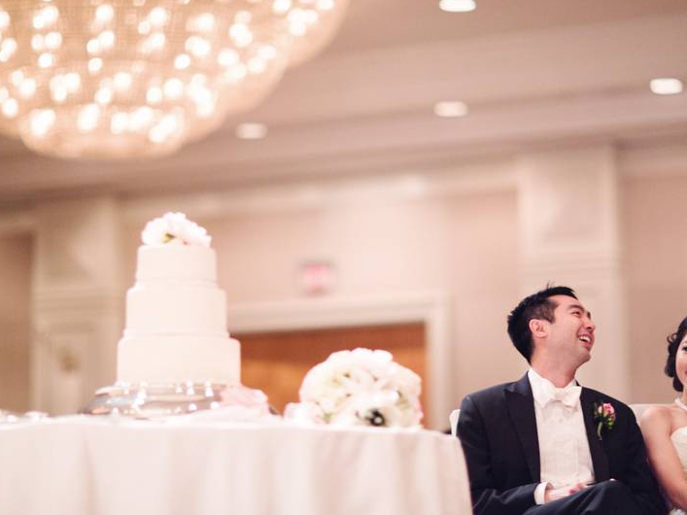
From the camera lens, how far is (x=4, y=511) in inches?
155

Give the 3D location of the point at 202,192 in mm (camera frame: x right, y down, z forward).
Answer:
(-1122, -515, 11235)

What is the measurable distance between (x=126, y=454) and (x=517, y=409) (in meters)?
1.51

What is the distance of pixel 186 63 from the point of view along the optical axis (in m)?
6.71

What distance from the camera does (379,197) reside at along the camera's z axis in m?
10.6

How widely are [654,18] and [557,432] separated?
4528 mm

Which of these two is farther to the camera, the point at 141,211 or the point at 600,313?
the point at 141,211

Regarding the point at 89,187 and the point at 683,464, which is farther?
the point at 89,187

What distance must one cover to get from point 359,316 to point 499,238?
1.21 m

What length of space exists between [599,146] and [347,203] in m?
2.05

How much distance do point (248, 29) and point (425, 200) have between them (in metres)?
3.99

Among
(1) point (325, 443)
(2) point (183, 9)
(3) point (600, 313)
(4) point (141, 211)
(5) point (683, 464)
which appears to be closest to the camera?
(1) point (325, 443)

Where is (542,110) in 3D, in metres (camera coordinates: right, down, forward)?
(1.35, -1.00, 9.47)

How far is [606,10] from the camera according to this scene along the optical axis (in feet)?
27.9

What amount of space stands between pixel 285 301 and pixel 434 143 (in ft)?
6.13

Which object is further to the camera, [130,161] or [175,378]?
[130,161]

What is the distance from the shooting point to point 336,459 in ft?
12.9

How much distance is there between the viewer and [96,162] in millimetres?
10624

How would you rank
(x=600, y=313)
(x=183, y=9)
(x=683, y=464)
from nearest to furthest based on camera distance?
(x=683, y=464)
(x=183, y=9)
(x=600, y=313)

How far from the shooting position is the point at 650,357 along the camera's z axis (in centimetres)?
971

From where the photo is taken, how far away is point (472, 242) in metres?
10.4

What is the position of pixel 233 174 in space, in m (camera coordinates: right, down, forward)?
(-0.84, -0.63, 10.75)

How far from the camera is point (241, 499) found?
3.84 metres
